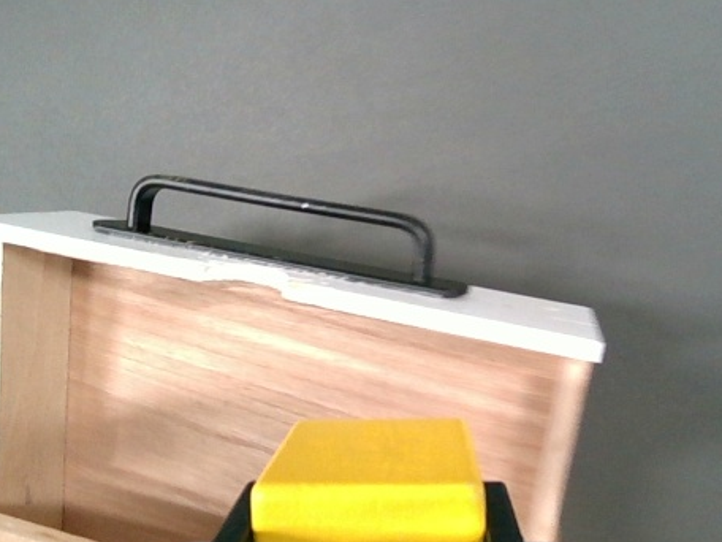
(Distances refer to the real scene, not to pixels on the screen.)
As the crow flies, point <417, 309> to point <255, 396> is 14.6 cm.
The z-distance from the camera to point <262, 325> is 35.5 cm.
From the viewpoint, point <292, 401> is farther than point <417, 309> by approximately 9.7 cm.
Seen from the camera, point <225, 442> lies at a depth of 37.3 cm.
